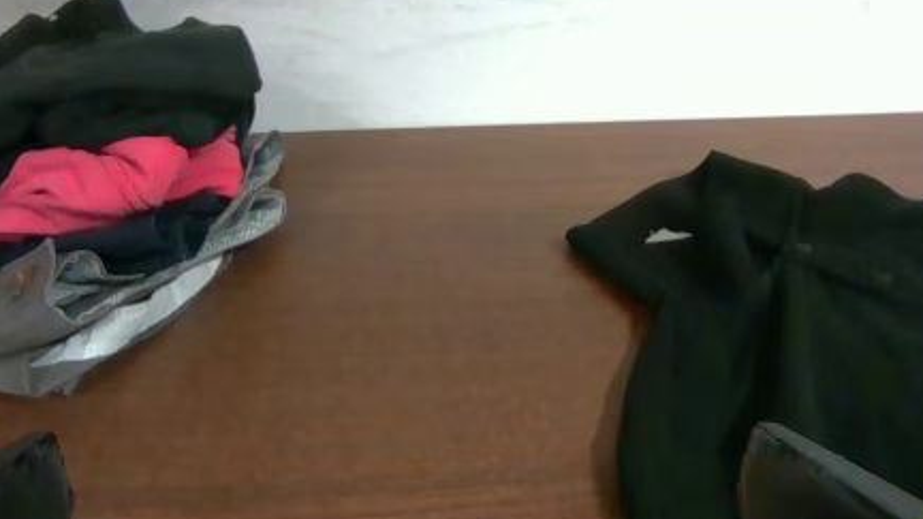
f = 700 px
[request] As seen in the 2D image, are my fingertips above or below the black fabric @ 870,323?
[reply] Below.
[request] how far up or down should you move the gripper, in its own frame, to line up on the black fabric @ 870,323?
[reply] 140 mm down.
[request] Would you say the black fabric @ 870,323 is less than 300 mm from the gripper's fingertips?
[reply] No.
